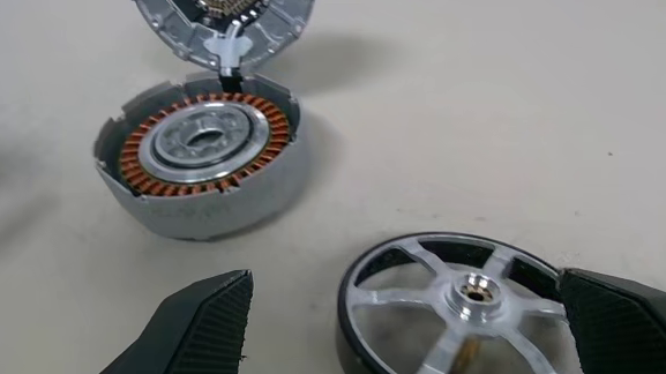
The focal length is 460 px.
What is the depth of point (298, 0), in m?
0.216
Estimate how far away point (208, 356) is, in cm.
7.6
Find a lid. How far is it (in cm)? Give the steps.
Location: (227, 13)
Edges: (143, 16), (308, 16)
Apparent size = 308 - 143 = 165 px
True size ≈ 8.2 cm
Depth = focal length * true size / apparent size = 460 * 8.2 / 165 = 22.9 cm
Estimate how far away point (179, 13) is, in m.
0.225
